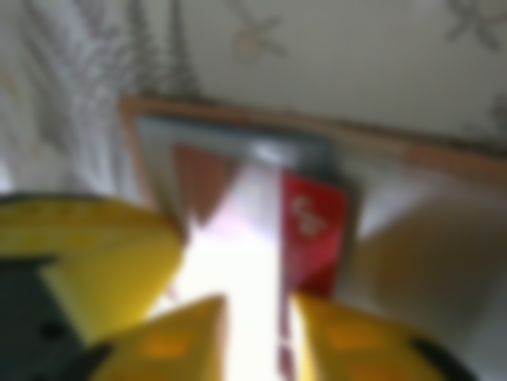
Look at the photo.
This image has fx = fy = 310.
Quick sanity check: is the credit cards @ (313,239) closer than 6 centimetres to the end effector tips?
Yes
